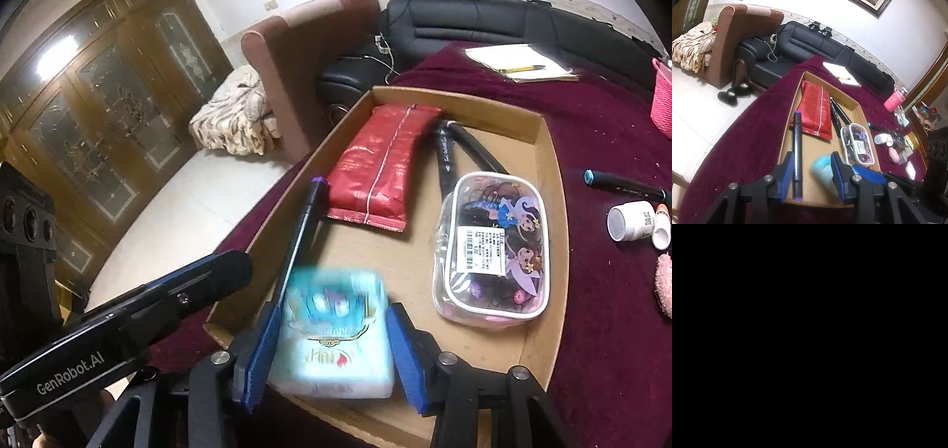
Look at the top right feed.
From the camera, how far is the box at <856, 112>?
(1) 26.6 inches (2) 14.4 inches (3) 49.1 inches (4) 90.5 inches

(2) 14.4 inches

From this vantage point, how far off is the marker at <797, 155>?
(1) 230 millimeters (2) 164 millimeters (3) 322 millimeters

(2) 164 millimeters

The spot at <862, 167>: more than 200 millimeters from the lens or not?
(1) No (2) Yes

(1) No

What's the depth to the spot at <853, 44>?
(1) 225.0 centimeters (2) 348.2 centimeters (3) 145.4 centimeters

(3) 145.4 centimeters

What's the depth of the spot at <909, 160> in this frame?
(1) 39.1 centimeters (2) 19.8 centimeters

(1) 39.1 centimeters

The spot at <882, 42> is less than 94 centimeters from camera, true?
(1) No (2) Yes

(1) No

